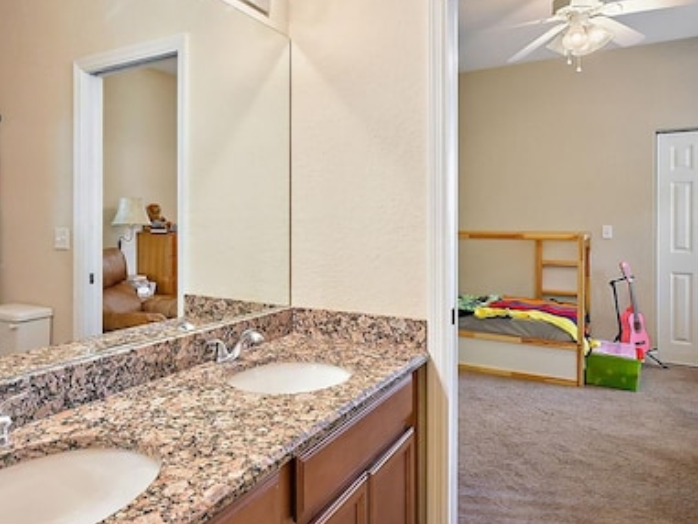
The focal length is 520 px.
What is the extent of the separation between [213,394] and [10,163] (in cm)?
72

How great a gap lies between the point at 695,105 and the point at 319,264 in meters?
4.14

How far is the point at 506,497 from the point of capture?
2456 mm

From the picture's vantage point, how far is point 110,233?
135 cm

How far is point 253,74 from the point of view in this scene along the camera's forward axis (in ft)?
6.25

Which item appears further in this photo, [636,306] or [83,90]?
[636,306]

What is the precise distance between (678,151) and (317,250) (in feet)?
13.2

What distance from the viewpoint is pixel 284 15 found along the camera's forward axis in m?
1.95

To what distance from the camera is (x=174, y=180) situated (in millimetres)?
1625

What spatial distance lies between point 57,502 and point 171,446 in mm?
218

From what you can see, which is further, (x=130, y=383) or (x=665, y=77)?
(x=665, y=77)

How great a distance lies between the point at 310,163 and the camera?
1.95m

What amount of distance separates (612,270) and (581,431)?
217 centimetres

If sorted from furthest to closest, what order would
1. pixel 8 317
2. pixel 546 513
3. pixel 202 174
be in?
pixel 546 513 → pixel 202 174 → pixel 8 317

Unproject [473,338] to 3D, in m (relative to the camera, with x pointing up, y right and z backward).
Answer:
(-0.60, 0.97, -4.40)

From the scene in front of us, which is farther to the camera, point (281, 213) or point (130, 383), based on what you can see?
point (281, 213)

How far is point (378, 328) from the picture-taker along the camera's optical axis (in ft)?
6.11

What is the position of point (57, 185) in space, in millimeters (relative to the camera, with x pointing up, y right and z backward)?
(186, -716, -1195)

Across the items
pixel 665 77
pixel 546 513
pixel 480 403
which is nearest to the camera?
pixel 546 513

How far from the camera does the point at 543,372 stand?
4.18 meters

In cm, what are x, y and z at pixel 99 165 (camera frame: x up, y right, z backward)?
(25, -66, -130)

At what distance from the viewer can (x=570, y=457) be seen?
2883 mm

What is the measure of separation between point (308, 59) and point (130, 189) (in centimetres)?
88
